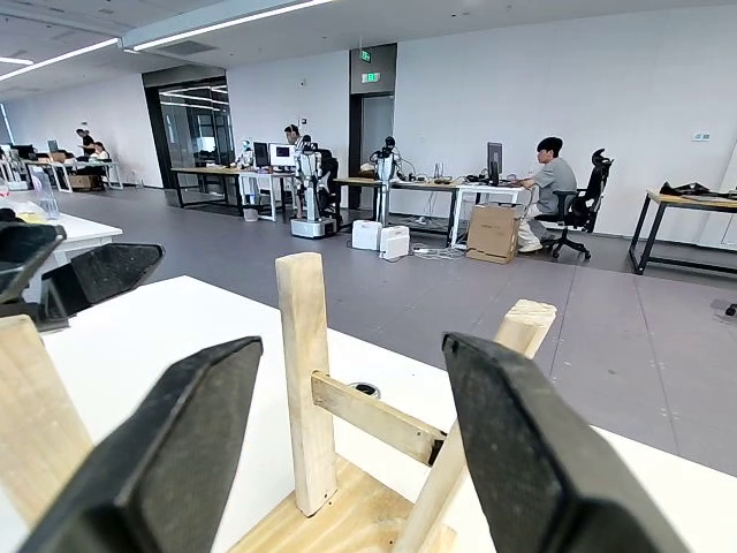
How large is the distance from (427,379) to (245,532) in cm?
26.8

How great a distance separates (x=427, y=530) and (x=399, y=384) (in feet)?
0.860

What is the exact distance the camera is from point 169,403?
0.063 meters

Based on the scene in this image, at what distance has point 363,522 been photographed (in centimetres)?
26.2

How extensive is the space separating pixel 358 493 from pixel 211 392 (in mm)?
255

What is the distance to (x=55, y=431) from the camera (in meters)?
0.180

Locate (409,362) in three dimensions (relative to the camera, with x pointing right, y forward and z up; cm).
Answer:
(6.3, 49.0, -8.3)

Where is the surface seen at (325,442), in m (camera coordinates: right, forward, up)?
(-0.028, 0.253, -0.101)

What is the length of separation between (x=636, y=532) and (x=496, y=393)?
28 millimetres

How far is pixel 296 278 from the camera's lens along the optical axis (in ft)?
0.651

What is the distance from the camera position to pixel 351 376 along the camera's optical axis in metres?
0.469

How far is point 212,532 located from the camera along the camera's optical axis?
2.76 inches

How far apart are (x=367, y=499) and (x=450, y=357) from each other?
23.2 centimetres

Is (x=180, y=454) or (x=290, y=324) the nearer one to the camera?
(x=180, y=454)

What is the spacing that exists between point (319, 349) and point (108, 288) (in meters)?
0.120

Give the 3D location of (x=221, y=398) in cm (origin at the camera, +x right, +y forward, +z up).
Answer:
(-3.1, 7.6, -2.0)

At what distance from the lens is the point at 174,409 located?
0.061m

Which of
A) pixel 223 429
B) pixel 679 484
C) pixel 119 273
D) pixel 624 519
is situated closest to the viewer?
pixel 624 519

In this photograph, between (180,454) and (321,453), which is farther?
(321,453)

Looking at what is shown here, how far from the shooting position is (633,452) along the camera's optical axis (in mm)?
352

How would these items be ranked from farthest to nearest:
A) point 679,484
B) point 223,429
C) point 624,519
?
point 679,484, point 223,429, point 624,519

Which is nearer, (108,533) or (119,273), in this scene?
(108,533)

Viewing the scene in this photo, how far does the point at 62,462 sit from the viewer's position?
0.598ft
